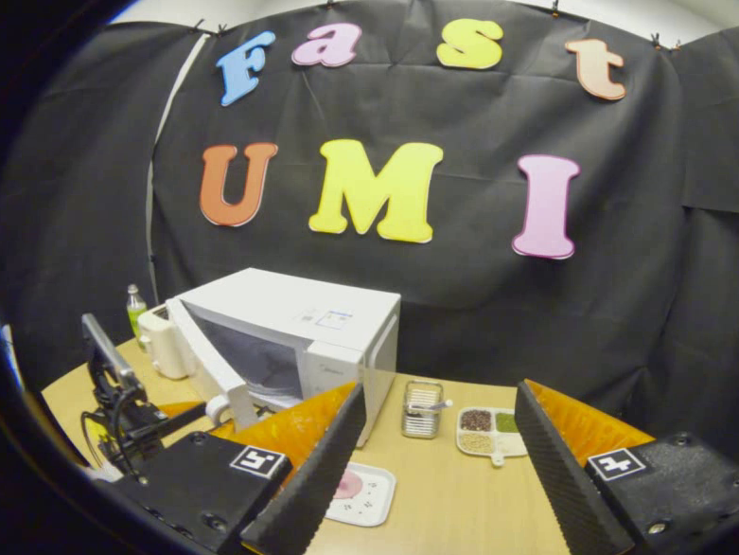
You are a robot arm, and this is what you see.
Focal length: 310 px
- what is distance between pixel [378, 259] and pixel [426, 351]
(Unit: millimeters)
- Just about 334 mm.
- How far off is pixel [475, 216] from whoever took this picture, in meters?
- Its depth is about 0.743 m.
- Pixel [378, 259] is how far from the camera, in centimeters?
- Close to 85.7 cm.
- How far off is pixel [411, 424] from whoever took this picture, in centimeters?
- 55.2 cm, roughly.
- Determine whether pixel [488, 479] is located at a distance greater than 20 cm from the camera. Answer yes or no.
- yes
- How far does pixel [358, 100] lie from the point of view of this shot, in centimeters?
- Its depth is about 76.9 cm.
